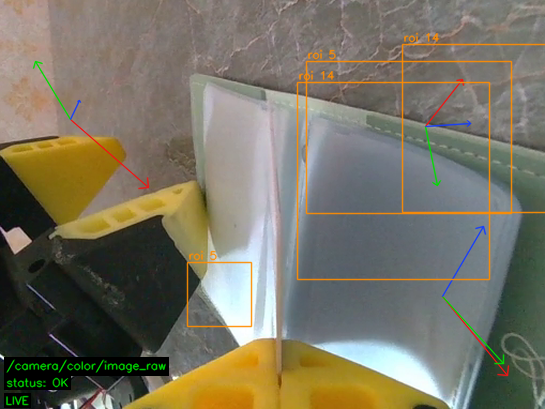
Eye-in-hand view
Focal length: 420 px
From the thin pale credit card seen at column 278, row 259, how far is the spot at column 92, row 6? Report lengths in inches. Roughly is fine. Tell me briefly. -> They're about 12 in apart.
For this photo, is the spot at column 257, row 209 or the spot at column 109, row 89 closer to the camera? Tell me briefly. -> The spot at column 257, row 209 is the nearer one.
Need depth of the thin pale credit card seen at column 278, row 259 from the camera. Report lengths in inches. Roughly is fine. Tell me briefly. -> Looks like 6 in.
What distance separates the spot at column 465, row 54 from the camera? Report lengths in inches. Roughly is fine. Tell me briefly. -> 3 in, roughly.
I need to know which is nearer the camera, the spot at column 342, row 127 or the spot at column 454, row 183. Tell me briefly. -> Pretty sure it's the spot at column 454, row 183.
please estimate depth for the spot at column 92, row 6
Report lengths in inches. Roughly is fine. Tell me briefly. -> Somewhere near 14 in.
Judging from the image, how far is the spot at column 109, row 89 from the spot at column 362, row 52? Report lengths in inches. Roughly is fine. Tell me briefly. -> About 11 in apart.
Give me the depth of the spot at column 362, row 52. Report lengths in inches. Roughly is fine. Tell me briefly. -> 4 in.
